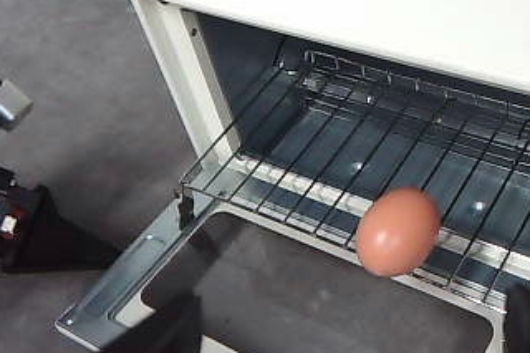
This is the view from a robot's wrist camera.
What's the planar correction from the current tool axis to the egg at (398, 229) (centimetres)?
right by 2.8, down by 14.1
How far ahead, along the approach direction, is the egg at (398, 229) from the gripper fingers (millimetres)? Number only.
286
